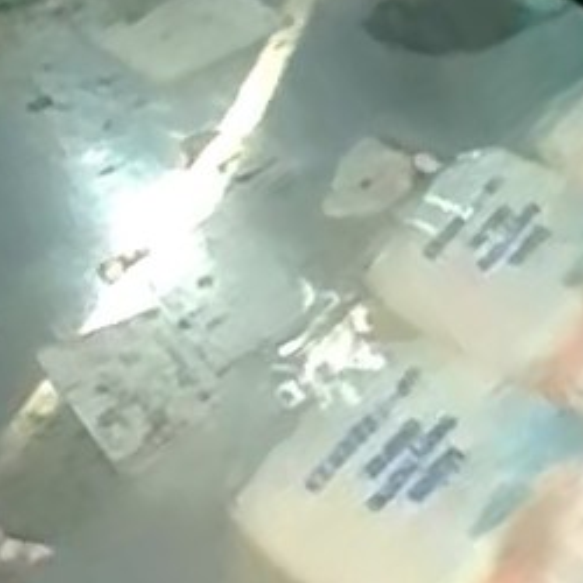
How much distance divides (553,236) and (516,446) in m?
0.095

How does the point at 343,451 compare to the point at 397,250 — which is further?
the point at 397,250

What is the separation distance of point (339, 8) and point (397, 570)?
71.2 centimetres

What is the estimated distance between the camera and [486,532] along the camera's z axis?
38.5cm

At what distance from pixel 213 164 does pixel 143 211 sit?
64mm

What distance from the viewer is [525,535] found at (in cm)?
38.5

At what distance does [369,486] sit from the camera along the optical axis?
39.0 centimetres

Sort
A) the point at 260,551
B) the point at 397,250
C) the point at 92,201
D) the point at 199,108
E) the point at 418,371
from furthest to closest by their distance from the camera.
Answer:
the point at 199,108
the point at 92,201
the point at 397,250
the point at 418,371
the point at 260,551

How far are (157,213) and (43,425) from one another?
19.8cm

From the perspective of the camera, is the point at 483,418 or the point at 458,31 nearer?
the point at 483,418

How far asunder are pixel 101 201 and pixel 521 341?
48.7cm

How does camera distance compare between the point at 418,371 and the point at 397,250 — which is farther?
the point at 397,250

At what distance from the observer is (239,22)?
3.359 feet

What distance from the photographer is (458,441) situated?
403 mm

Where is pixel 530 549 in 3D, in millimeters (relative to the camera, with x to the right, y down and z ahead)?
(58, 62, 382)

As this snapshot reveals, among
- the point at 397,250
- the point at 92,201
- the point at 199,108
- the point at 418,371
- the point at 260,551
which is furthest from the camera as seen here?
the point at 199,108

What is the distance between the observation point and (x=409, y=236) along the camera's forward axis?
0.470 meters

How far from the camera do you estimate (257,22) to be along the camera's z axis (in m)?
1.023

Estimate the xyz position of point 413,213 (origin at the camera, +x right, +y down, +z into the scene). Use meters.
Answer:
(0.038, -0.024, 0.479)

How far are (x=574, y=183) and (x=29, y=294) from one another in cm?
38.7

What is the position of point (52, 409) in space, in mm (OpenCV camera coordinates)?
(-115, 57, 739)

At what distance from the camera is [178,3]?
1.035m

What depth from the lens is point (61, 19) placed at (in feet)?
3.309
